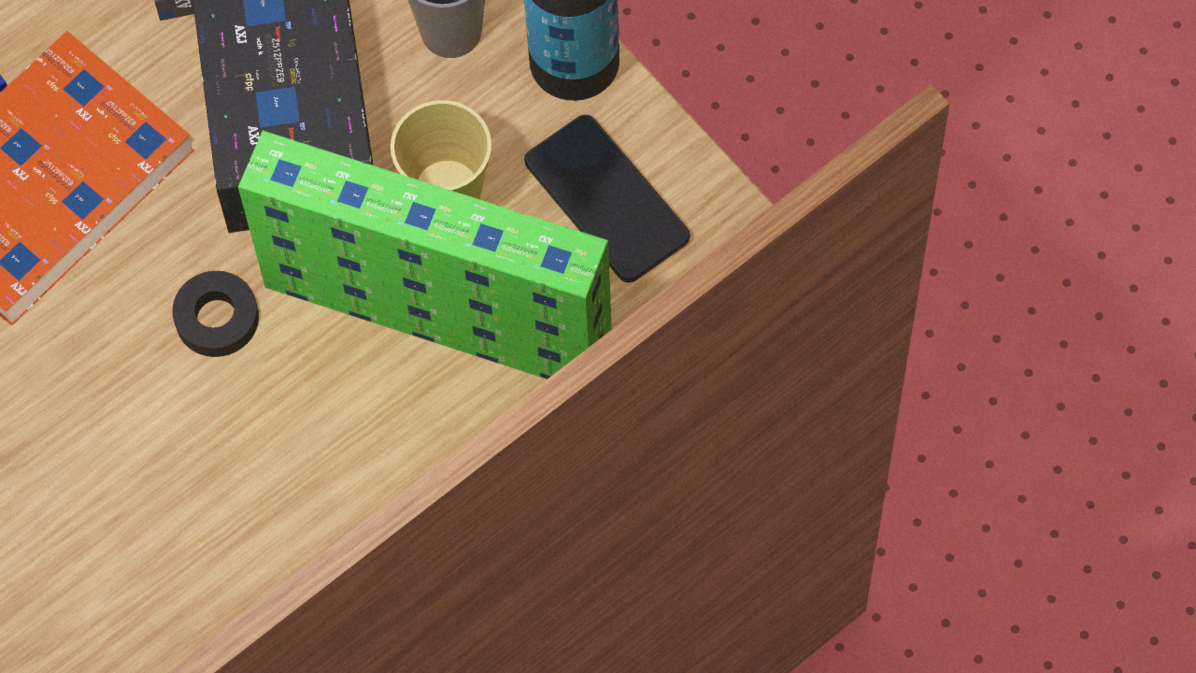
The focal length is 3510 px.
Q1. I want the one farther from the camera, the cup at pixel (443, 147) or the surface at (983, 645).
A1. The surface at (983, 645)

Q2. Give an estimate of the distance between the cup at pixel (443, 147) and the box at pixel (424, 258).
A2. About 0.7 ft

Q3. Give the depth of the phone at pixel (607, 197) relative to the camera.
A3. About 9.5 ft

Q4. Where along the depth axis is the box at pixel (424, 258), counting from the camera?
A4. About 8.8 ft

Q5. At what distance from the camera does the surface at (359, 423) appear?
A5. About 9.3 ft

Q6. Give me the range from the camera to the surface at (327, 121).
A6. About 9.3 ft

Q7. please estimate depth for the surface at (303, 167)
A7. About 8.9 ft

